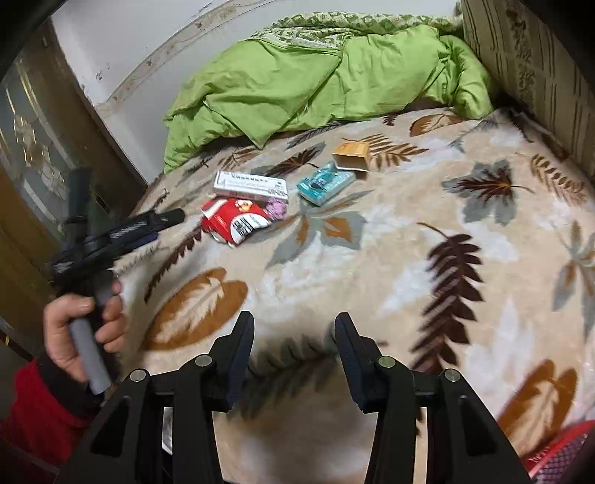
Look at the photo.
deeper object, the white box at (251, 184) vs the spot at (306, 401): The white box at (251, 184)
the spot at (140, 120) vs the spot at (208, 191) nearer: The spot at (208, 191)
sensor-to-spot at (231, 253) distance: 30.7 centimeters
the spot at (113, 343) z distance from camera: 16.2 centimeters
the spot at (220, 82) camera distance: 45.8 centimeters
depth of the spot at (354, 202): 28.6 centimeters
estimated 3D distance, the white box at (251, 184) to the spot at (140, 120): 104.6 centimeters
